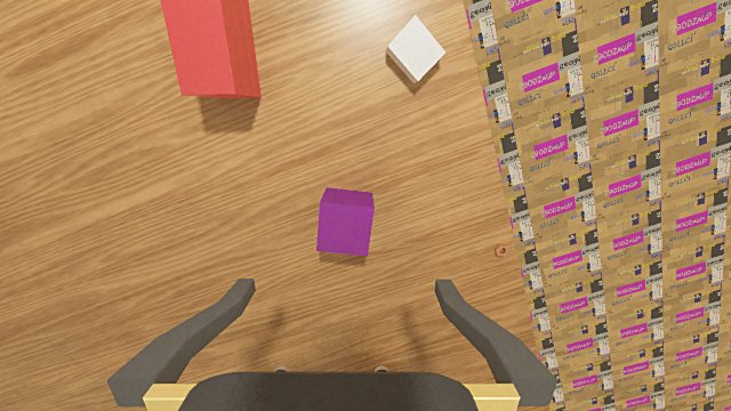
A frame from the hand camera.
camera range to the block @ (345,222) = 0.264 metres.
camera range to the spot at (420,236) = 0.326 metres.
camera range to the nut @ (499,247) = 0.325 metres.
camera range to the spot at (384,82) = 0.272 metres.
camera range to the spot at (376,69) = 0.268 metres.
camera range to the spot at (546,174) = 1.175 metres.
